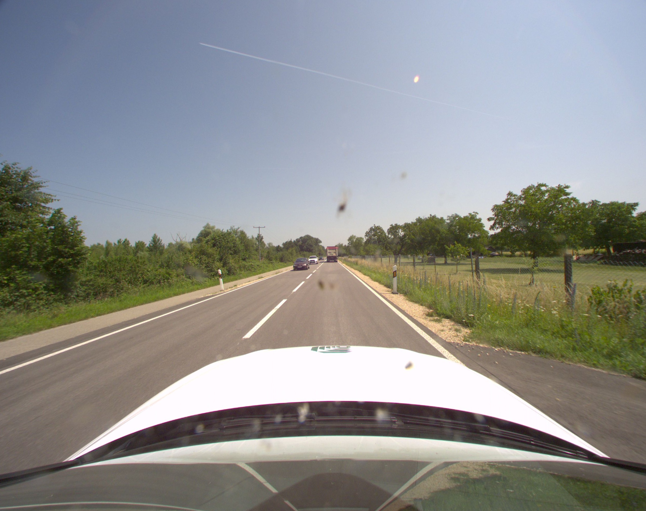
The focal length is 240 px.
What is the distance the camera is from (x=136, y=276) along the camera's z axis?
12842 millimetres

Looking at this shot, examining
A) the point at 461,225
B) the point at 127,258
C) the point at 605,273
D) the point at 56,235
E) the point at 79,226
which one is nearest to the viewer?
the point at 56,235

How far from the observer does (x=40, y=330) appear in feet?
22.7

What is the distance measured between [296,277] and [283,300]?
10.0 m

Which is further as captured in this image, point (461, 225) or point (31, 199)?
point (461, 225)

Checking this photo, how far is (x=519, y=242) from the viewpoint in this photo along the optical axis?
83.7 feet

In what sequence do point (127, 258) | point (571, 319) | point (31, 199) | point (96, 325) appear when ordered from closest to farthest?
point (571, 319), point (96, 325), point (31, 199), point (127, 258)

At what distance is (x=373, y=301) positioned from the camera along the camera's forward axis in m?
7.97

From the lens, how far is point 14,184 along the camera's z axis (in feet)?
33.5

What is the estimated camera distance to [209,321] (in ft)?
19.9

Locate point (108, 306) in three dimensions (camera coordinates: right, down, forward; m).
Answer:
(-8.50, 2.02, 9.39)

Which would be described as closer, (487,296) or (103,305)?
(487,296)

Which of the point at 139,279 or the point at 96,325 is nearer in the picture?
the point at 96,325

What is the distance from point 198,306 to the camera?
838 cm

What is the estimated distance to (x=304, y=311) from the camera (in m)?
6.70

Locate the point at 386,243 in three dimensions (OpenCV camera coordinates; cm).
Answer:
(997, -175, 4101)

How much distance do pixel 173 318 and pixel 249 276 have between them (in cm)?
1821

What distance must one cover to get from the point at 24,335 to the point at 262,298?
20.8ft

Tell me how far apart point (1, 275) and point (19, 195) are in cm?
421

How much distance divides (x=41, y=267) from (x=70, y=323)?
2683mm

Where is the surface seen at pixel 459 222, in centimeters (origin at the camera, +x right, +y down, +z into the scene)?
(2248, -527, 4106)

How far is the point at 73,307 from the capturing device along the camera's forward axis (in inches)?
352

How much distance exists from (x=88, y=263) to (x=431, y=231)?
43.2 m
